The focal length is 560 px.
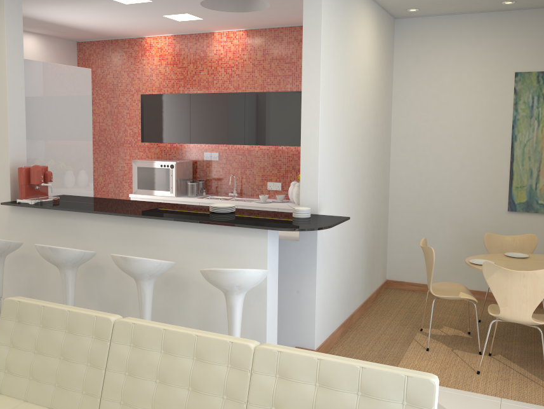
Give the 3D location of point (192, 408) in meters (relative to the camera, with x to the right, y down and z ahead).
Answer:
(-0.36, 0.92, 2.57)

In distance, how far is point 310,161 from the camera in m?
4.46

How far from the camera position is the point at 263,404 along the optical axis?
2.45 m

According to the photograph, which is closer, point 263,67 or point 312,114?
point 312,114

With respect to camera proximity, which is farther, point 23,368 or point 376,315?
point 376,315

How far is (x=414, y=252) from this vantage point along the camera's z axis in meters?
6.69

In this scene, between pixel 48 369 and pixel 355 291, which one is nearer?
pixel 48 369

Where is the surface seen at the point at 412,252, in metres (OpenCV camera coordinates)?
(1.67, 0.57, 6.70)

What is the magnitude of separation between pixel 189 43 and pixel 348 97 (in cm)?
342

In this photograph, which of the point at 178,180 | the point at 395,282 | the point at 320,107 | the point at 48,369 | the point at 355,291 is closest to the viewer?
the point at 48,369

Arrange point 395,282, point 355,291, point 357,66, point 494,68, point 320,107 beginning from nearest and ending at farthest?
point 320,107
point 357,66
point 355,291
point 494,68
point 395,282

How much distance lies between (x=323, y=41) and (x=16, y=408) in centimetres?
322

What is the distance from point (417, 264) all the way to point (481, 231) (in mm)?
829

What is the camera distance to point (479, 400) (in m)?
4.01

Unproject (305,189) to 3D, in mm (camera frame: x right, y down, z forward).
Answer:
(270, -123, 4510)

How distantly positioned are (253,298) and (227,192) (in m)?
3.70

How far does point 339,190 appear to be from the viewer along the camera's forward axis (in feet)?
16.2

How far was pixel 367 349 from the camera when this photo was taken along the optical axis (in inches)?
194

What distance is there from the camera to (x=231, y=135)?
23.4ft

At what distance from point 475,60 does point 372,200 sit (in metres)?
1.95

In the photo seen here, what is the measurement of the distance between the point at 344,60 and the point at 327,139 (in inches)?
31.8

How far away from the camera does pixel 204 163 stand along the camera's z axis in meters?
7.77

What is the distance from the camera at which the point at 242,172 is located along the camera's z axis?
7.54 meters
